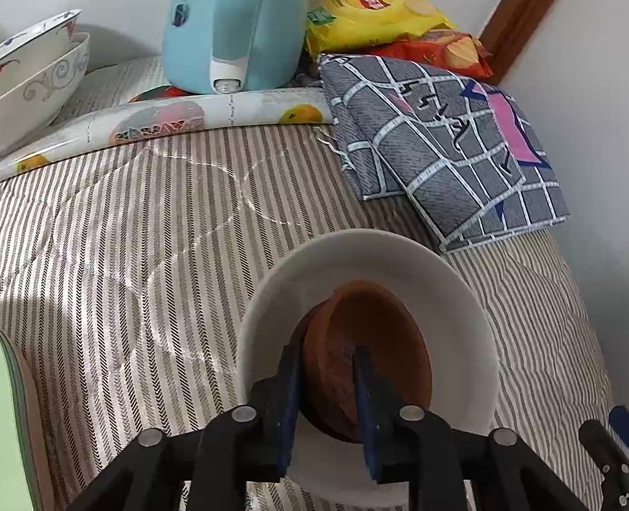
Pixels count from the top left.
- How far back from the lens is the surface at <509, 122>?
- about 0.272 m
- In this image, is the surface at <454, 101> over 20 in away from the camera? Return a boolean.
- false
